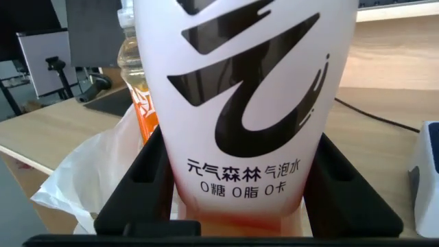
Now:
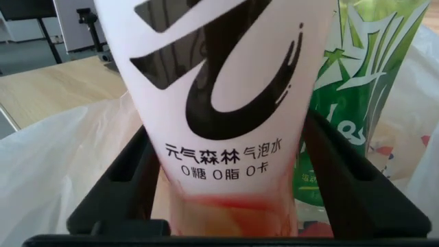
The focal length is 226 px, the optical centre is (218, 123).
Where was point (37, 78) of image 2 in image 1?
[25, 123]
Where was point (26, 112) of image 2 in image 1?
[31, 149]
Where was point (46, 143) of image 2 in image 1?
[59, 166]
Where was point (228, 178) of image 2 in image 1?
moved
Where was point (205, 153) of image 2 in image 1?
moved
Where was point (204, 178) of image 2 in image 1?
moved
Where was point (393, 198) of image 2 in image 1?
on the gripper
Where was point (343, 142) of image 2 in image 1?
on the gripper
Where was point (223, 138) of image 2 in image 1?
moved
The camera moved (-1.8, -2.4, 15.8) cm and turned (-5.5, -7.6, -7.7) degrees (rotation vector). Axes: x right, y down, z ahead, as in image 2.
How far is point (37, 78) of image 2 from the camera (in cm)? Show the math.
In image 1: (25, 123)
Lens distortion: small
Without the rotation = (25, 123) rotated by (5.5, 7.6, 7.7) degrees = (73, 80)
Disparity in x = 73 - 37 = 36 px
Pixels from centre = 73 - 218 = -145 px
Depth = (focal length · move right - pixels from centre · move ahead) / disparity = (226 · (-1.8) - (-145) · 15.8) / 36 = (-406.8 - (-2291)) / 36 = 1884.2 / 36 = 52.3 cm
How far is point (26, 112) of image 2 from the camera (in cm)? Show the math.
In image 1: (31, 149)
Lens distortion: small
Without the rotation = (31, 149) rotated by (5.5, 7.6, 7.7) degrees = (77, 105)
Disparity in x = 77 - 26 = 51 px
Pixels from centre = 77 - 218 = -141 px
Depth = (focal length · move right - pixels from centre · move ahead) / disparity = (226 · (-1.8) - (-141) · 15.8) / 51 = (-406.8 - (-2227.8)) / 51 = 1821 / 51 = 35.7 cm
